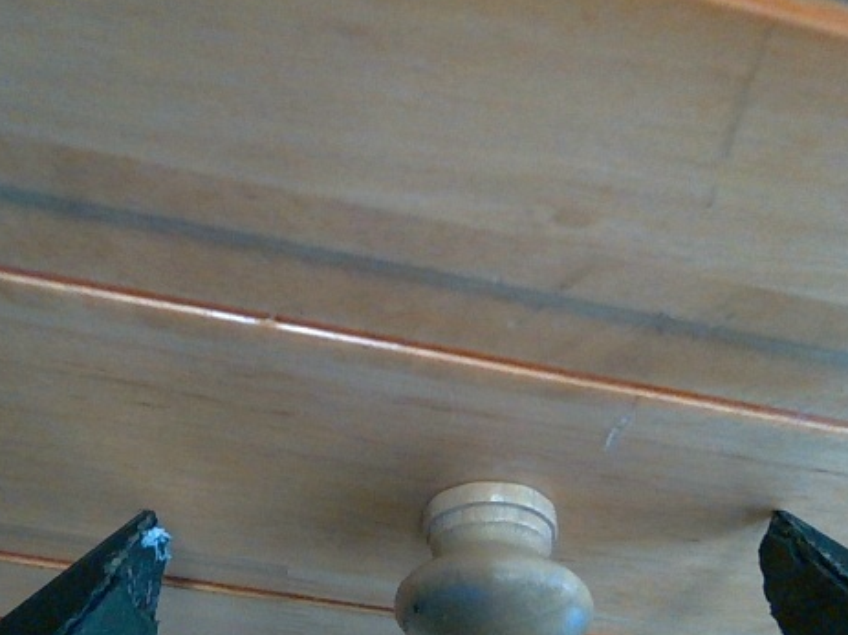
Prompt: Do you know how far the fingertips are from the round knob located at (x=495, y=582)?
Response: about 0.015 m

